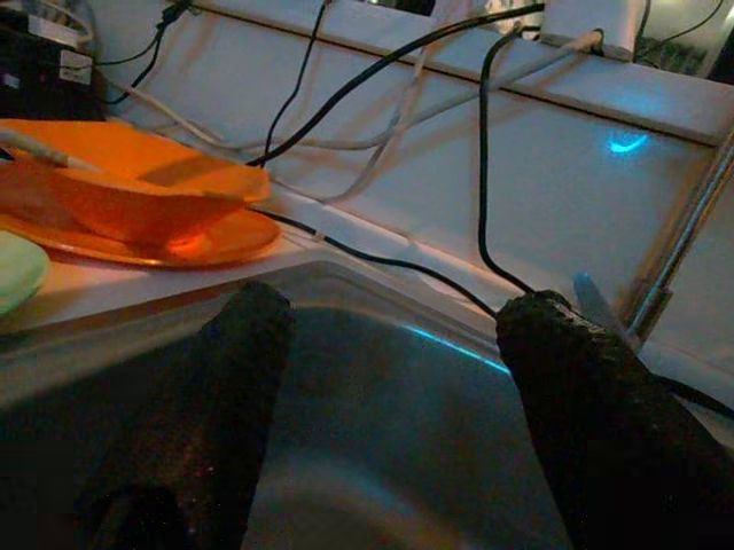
Need depth of pixel 255,277 from the camera.
A: 19.2 centimeters B: 36.2 centimeters
B

How far back from the lens is pixel 385,331?
A: 27.2 centimeters B: 38.1 centimeters C: 19.4 centimeters D: 13.8 centimeters
B

does pixel 18,405 exceed 10 centimeters in distance from the camera
A: No B: Yes
B

Tell me the distance between the camera and pixel 6,414.
A: 18.2 centimeters B: 35.5 centimeters C: 134.6 centimeters D: 69.1 centimeters
A

Tell me which of pixel 387,328 and pixel 622,438 sits nearer to the lens.
A: pixel 387,328 B: pixel 622,438
B

Find the depth of pixel 260,353.
A: 3.3 centimeters B: 7.8 centimeters C: 5.1 centimeters
B

